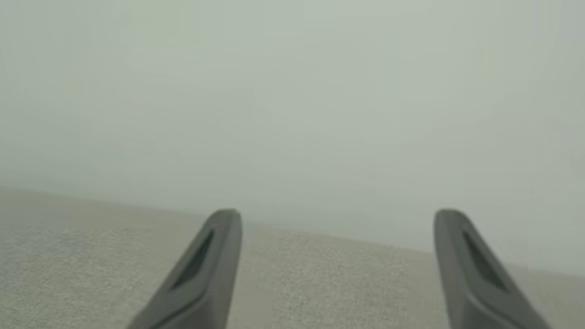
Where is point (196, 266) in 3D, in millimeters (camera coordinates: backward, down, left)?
(-95, 19, 18)

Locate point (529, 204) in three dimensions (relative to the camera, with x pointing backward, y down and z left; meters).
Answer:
(-0.568, 0.047, -0.286)

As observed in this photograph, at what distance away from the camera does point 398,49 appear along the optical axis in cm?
55.8

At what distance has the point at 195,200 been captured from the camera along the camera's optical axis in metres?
0.714

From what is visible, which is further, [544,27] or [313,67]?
[313,67]

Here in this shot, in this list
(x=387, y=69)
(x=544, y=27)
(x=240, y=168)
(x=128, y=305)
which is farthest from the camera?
(x=240, y=168)

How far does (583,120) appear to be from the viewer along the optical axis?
1.703ft

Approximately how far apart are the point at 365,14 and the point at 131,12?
0.297m

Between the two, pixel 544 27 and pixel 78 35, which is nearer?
pixel 544 27

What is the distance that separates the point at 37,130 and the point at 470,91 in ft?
2.026

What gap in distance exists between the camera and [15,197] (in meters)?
0.585

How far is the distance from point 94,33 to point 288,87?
0.889 feet

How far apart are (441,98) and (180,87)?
1.090 feet

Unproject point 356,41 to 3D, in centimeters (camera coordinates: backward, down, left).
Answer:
(-57.0, -14.1, -7.4)

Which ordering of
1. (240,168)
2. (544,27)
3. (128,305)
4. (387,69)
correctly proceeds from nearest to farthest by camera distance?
(128,305) → (544,27) → (387,69) → (240,168)

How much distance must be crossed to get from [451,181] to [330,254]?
216 mm

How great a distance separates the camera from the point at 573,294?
397 millimetres

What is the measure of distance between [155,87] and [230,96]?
0.351ft

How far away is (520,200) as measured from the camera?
0.570 meters

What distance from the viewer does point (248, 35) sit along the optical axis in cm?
60.8

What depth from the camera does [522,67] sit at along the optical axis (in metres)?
0.522

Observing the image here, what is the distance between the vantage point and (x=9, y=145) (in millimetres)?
789
